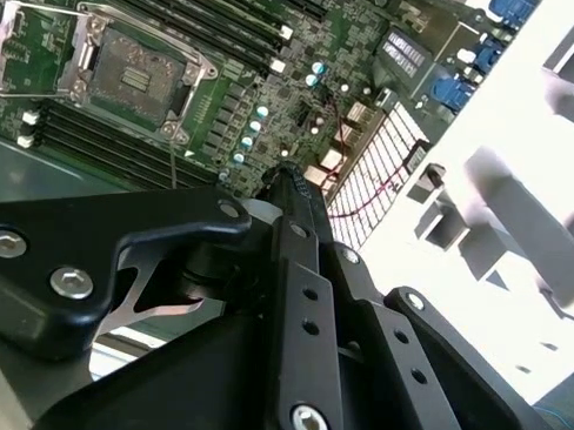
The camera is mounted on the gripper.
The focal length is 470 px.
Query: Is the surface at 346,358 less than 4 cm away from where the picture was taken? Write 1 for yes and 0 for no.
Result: 0
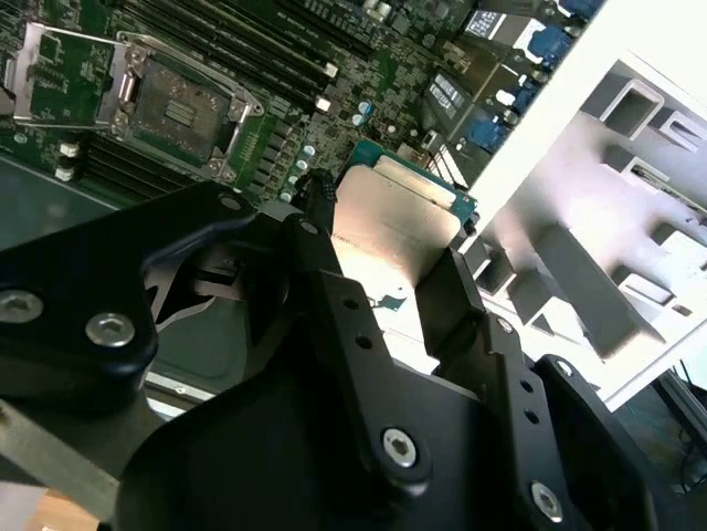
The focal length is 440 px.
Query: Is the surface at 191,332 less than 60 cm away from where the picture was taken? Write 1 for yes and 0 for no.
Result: 1
